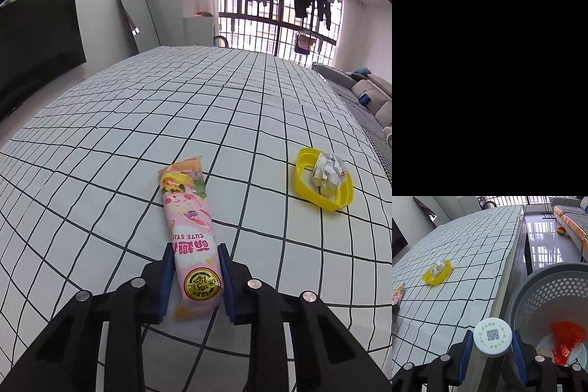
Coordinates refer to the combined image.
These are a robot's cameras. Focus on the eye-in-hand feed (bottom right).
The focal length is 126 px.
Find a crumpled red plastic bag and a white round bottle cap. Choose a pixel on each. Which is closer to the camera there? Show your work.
Crumpled red plastic bag: pixel (567, 337), depth ≈ 28.5 cm
White round bottle cap: pixel (492, 340), depth ≈ 11.0 cm
Depths: 11.0 < 28.5
Answer: white round bottle cap
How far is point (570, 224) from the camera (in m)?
1.034
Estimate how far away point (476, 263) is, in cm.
25.4
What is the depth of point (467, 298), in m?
0.193
